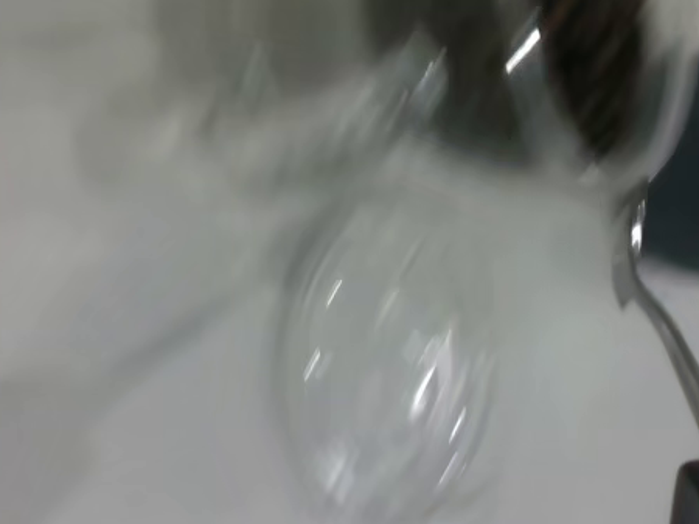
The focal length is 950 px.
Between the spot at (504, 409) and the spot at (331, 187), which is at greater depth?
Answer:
the spot at (504, 409)
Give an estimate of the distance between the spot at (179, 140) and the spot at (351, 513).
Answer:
11.1 centimetres
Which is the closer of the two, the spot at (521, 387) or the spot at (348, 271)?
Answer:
the spot at (348, 271)
